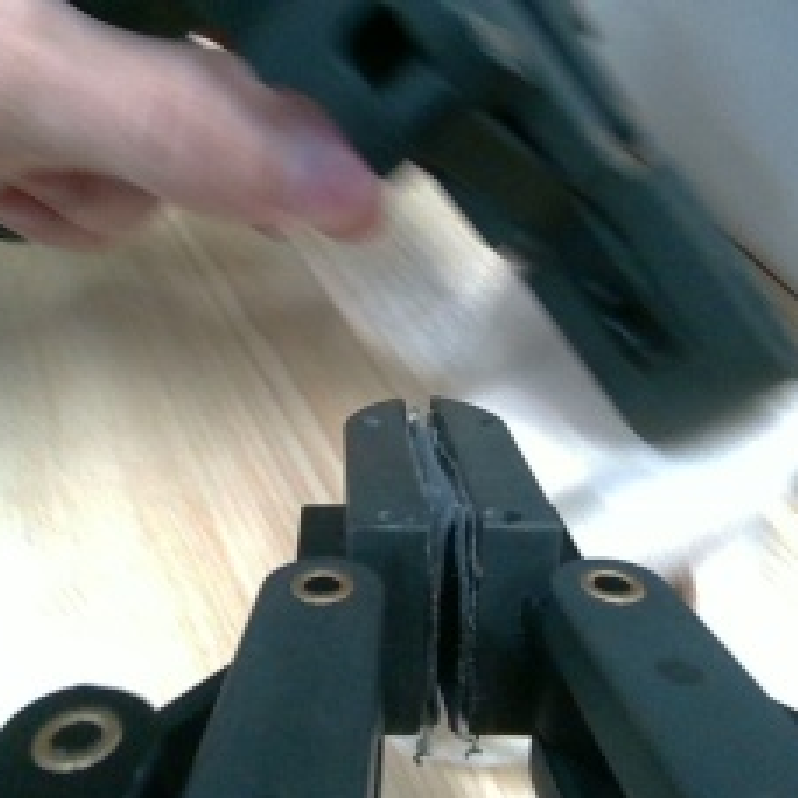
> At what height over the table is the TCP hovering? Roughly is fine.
about 39 millimeters
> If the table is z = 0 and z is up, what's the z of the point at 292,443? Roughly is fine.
about 0 millimeters
